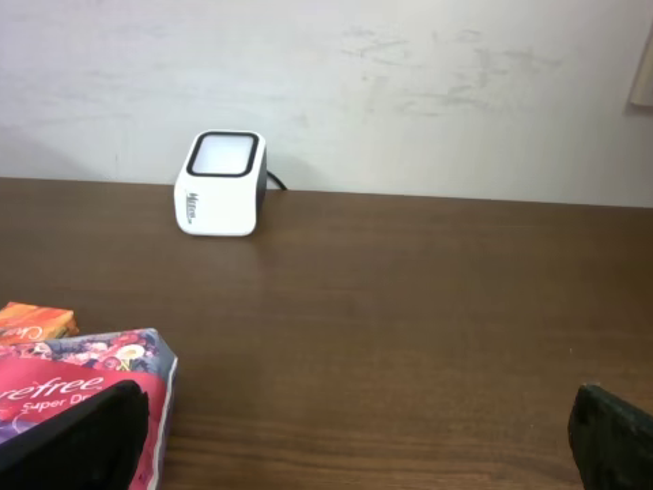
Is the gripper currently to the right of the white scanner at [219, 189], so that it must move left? yes
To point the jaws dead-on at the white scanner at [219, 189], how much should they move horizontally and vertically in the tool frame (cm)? You'd move 15.2 cm to the left and 7.5 cm down.
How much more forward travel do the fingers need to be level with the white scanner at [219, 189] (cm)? Looks like 38.9 cm.
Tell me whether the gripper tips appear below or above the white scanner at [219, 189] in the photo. In the photo, the gripper tips are below the white scanner at [219, 189].
